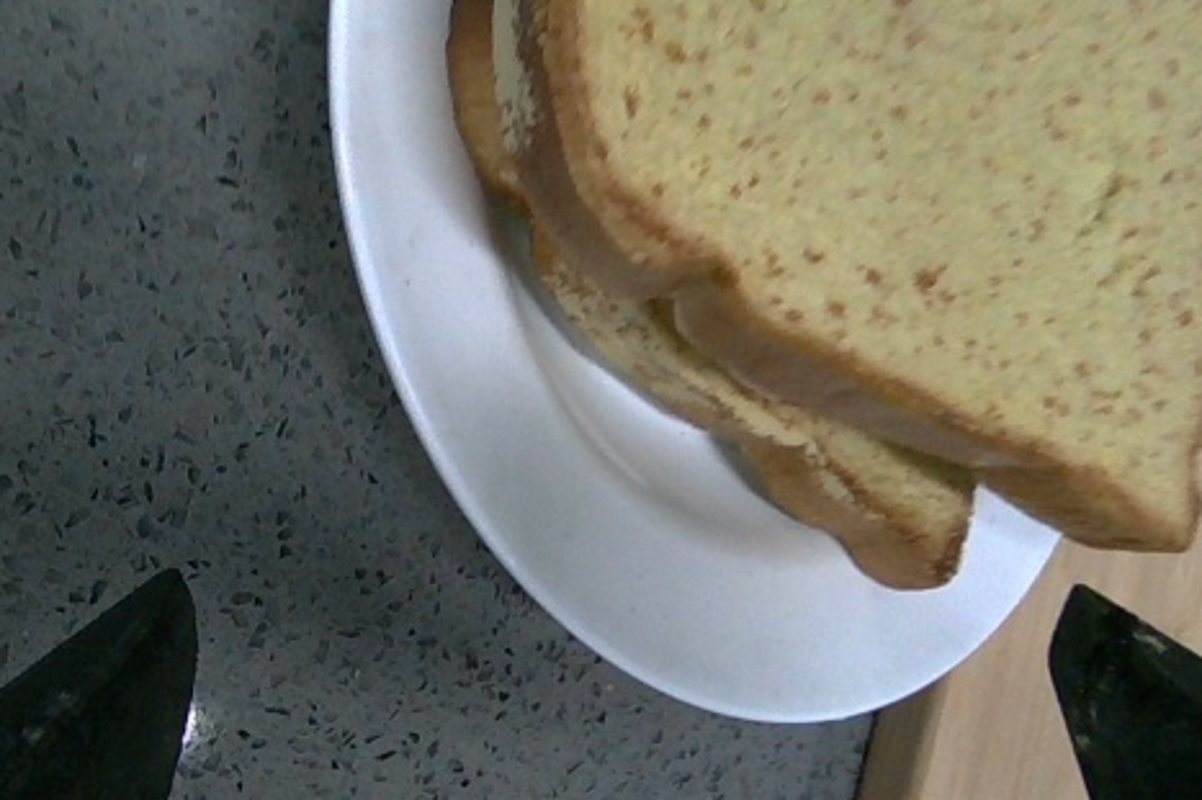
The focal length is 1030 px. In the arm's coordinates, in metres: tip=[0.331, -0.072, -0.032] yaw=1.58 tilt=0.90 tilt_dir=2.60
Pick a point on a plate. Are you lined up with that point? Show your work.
Plate: at (613, 510)
Going straight down, the gripper lands at: (329, 621)
Gap right in the image ≈ 0.037 m
Gap up in the image ≈ 0.019 m
Image right, in the arm's axes = (cos(yaw), sin(yaw)) = (cos(1.58), sin(1.58)) = (-0.009, 1.000)
Image up, in the arm's axes = (-sin(yaw), cos(yaw)) = (-1.000, -0.009)
Move = gap right · image right + gap up · image up = 0.037 · (-0.009, 1.000) + 0.019 · (-1.000, -0.009) = (-0.019, 0.037) m
Target = tip + move = (0.331, -0.072) + (-0.019, 0.037) = (0.312, -0.035) m
Distance to move = √((-0.019)² + 0.037²) = 0.042 m
Lined up (within 0.02 m)? 0.042 ≥ 0.02, so no
